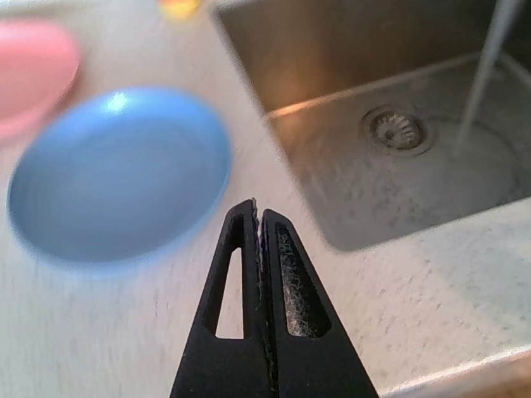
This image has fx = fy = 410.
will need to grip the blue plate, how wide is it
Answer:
I'd put it at 200mm.
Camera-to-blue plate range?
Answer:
It's 392mm away.
